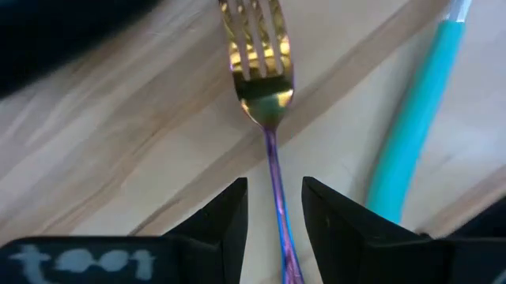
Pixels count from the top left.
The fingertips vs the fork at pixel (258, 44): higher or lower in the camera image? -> In the camera image, the fingertips appear lower than the fork at pixel (258, 44).
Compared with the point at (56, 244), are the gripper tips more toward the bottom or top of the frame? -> The gripper tips are closer to the top edge than the point at (56, 244).
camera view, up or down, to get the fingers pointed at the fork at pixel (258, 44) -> Up, in the image.
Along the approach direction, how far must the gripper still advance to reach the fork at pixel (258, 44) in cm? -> The fork at pixel (258, 44): 2.9 centimeters.
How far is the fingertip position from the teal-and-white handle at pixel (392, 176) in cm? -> About 8.8 centimeters.
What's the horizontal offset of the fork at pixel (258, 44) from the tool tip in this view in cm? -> 0.8 centimeters left, approximately.
